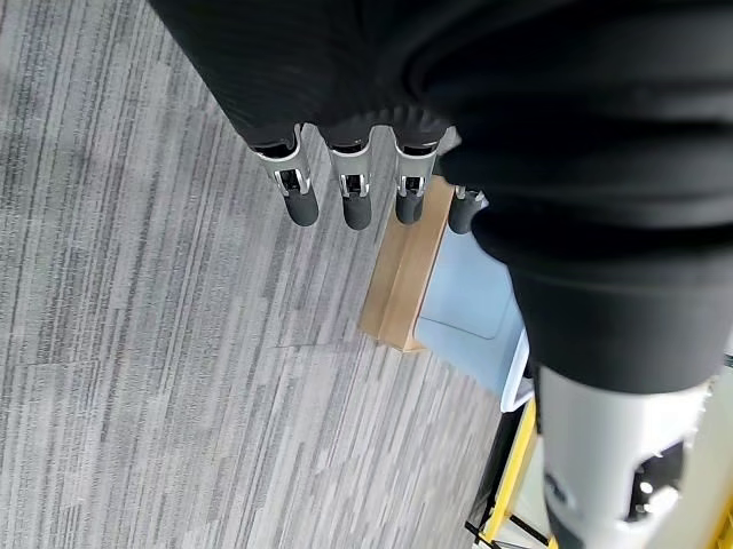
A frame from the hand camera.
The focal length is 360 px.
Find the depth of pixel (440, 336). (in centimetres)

78.7 cm

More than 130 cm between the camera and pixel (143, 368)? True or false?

false

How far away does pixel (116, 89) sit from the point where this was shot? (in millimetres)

448 mm

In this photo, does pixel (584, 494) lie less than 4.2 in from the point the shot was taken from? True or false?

true

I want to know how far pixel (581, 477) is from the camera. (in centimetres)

6.9 cm

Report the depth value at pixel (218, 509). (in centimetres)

76.2 cm

